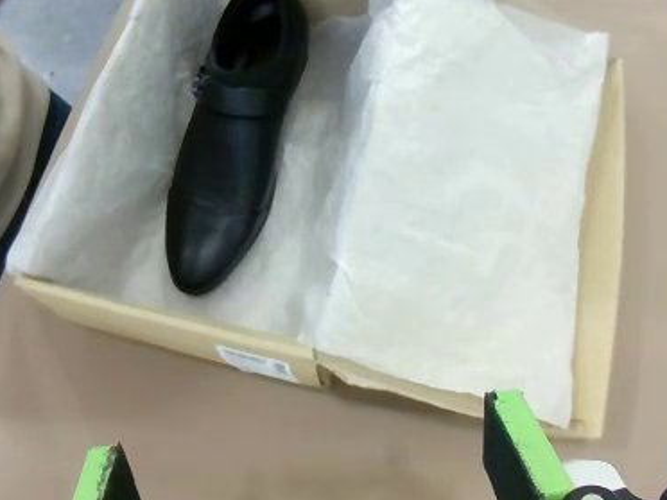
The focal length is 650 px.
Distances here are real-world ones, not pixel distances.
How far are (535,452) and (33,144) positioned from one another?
28.34 inches

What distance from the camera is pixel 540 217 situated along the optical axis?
1.634ft

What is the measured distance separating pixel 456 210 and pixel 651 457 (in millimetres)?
256

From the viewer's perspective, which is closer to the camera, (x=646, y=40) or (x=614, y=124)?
(x=614, y=124)

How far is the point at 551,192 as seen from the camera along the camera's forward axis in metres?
0.511

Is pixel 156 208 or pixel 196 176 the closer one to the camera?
pixel 196 176

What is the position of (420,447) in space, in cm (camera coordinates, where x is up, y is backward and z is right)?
(-14.8, -47.5, 6.8)

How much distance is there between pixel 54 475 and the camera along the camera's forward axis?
474mm

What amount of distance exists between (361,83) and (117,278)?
25.7cm

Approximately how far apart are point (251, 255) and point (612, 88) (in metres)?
0.349

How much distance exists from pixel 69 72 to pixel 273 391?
1.541 m

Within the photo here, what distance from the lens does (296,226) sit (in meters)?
0.540

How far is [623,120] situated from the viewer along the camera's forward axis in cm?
51.5

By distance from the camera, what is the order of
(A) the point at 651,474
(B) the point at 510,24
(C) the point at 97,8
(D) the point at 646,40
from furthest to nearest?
(C) the point at 97,8 > (D) the point at 646,40 > (B) the point at 510,24 > (A) the point at 651,474

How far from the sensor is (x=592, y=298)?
0.488 meters

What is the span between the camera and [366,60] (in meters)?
0.472

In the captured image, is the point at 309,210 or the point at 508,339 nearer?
the point at 508,339

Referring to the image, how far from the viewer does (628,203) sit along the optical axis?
0.536 m

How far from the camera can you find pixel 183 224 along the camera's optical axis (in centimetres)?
50.0

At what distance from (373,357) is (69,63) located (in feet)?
5.462

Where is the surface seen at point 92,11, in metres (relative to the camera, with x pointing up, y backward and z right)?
(0.726, -1.791, -0.721)

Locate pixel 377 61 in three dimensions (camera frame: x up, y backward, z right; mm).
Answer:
(134, -453, 33)

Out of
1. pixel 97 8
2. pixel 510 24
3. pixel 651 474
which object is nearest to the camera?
pixel 651 474
